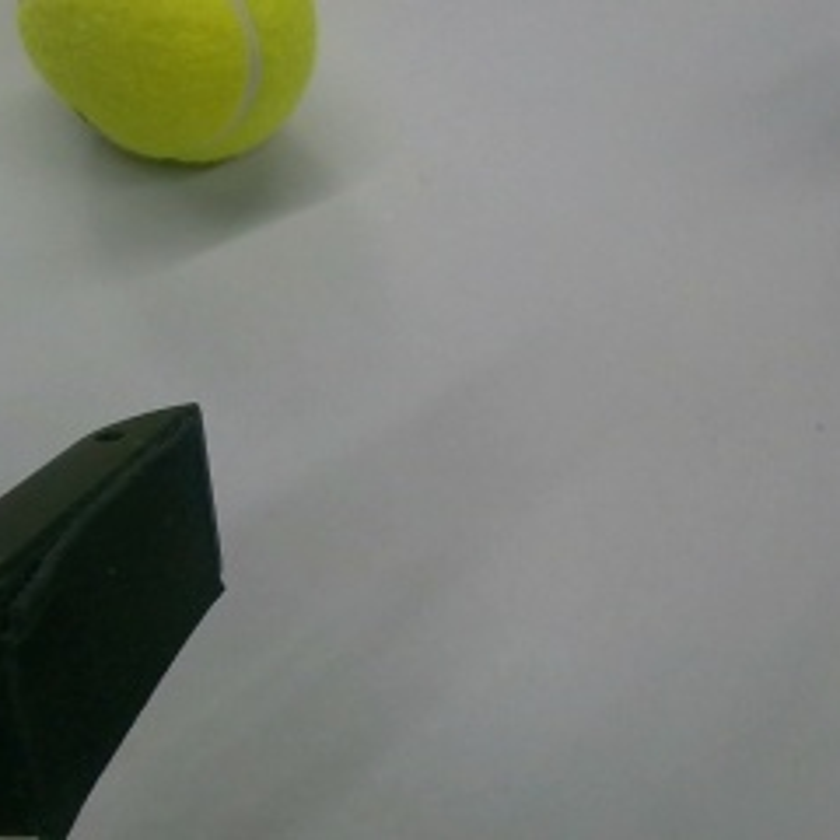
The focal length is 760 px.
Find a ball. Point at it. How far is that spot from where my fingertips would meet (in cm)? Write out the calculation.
Where the fingertips would meet: at (576, 463), depth ~ 11.2 cm
Ball: at (173, 71), depth ~ 16.0 cm
Ahead = object depth - fingertip depth = 16.0 - 11.2 = 4.8 cm
Right of the fingertips ~ -8.1 cm
Down from the fingertips ~ -8.0 cm
Straight-line distance = sqrt(ahead**2 + right**2 + down**2) = sqrt(4.8**2 + (-8.1)**2 + (-8.0)**2) = 12.4 cm
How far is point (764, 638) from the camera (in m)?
0.189
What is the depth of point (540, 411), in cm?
20.0
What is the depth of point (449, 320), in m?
0.204
